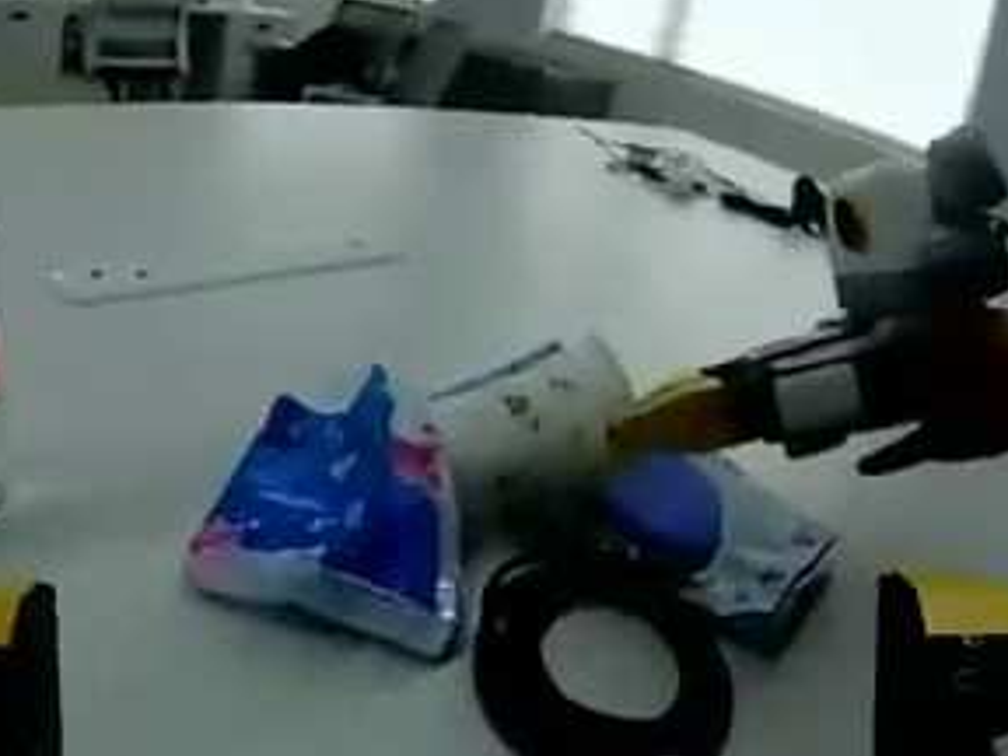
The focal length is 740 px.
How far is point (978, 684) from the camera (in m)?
0.062
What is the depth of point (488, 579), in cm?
28.4
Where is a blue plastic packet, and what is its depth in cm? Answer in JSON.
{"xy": [327, 523], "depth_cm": 27.5}
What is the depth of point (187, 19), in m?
3.094
